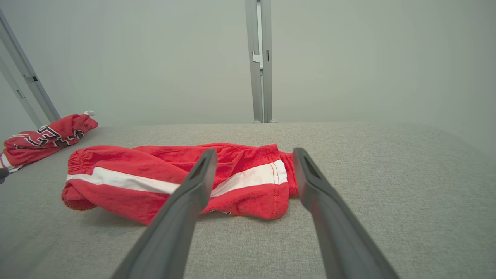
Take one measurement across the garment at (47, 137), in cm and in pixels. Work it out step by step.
Physical span ≈ 6.3 cm
Opposite edges: (42, 126), (54, 152)
Span in pixels = sqrt((54 - 42)^2 + (152 - 126)^2) = 29 px
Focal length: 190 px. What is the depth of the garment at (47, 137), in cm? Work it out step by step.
Depth = focal length * physical span / span in pixels = 190 * 6.3 / 29 = 41.3 cm
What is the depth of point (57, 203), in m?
0.28
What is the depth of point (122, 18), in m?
0.66
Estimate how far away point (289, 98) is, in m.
0.73
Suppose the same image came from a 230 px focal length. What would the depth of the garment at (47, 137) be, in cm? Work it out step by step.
Depth = focal length * physical span / span in pixels = 230 * 6.3 / 29 = 50.0 cm
